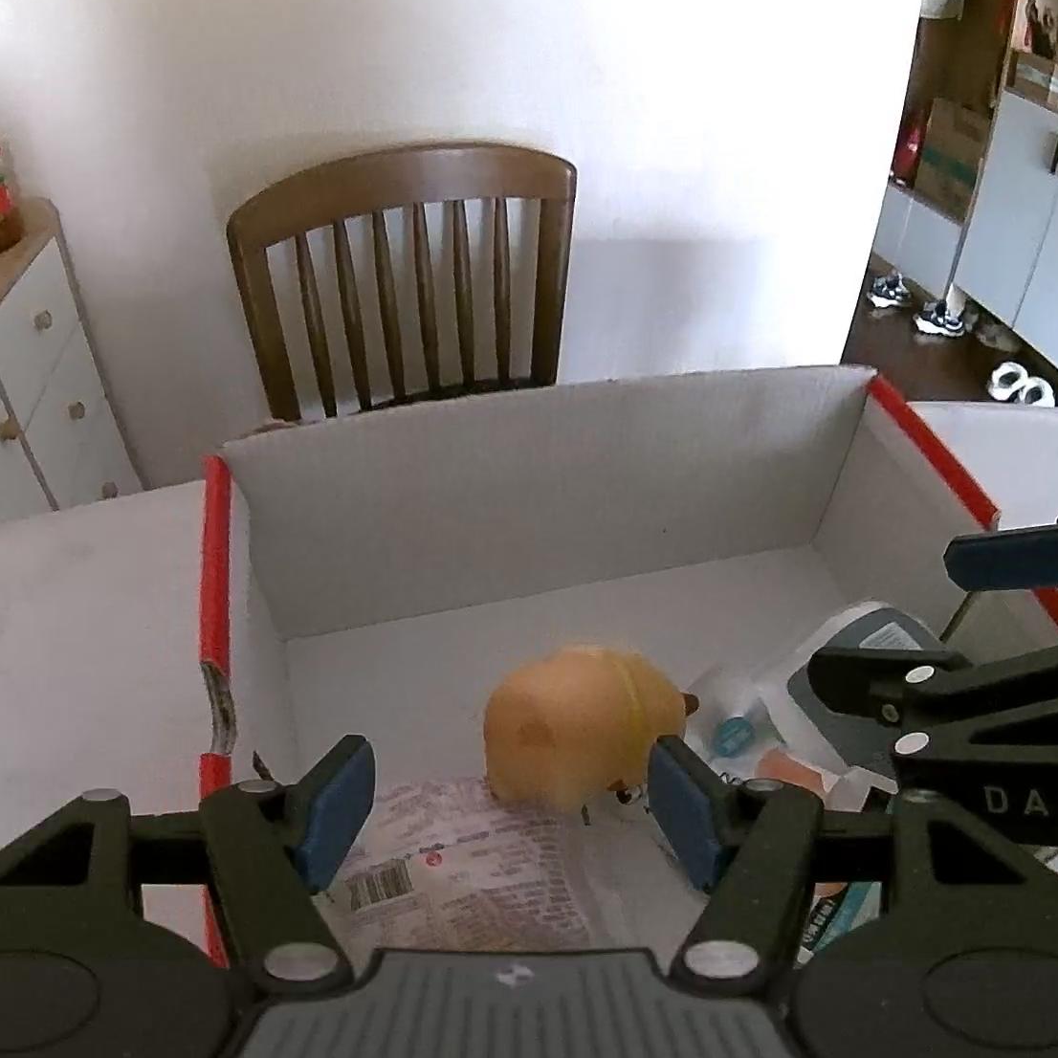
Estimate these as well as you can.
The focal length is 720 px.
The box at (958, 133) is smaller than the yellow plush toy in real life: true or false? Return JSON.
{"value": "false"}

Is the statement that the yellow plush toy outsizes the box at (958, 133) in real life untrue? Return JSON.
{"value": "yes"}

